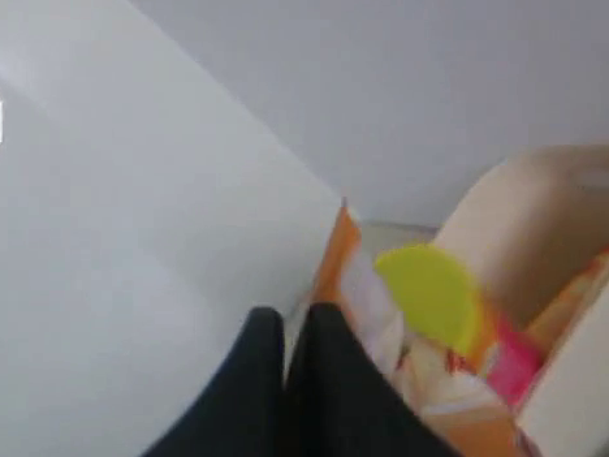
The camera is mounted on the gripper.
Depth comparison of the spot at (551,159) and the spot at (150,279): the farther is the spot at (150,279).
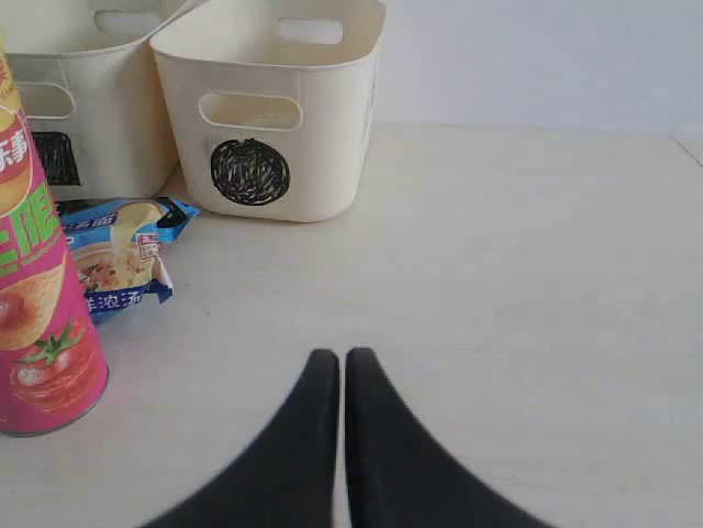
Depth comparison of the spot at (191,505) and the spot at (51,290): the farther is the spot at (51,290).
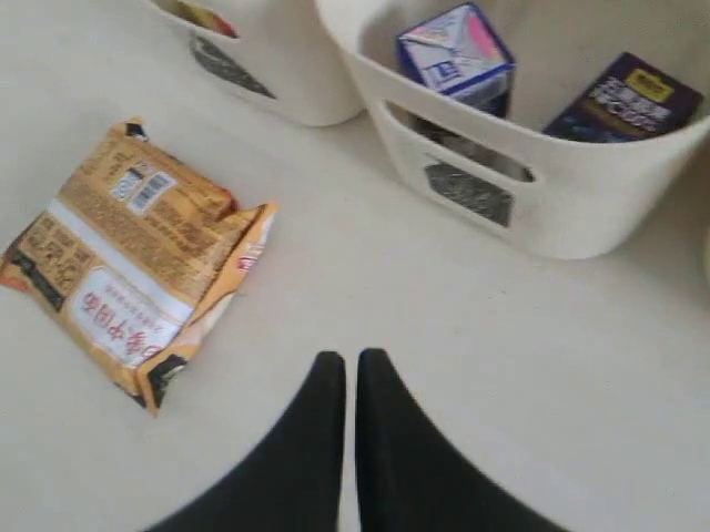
Depth comparison of the spot at (179,82) and the spot at (434,418): the farther is the spot at (179,82).
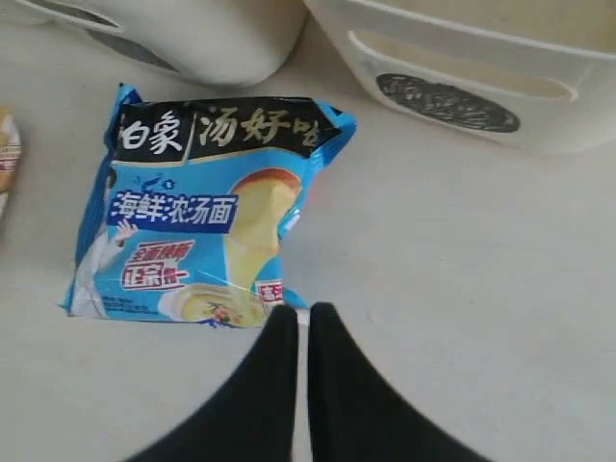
Depth comparison of the spot at (185,418) and the spot at (37,116): the farther is the spot at (37,116).
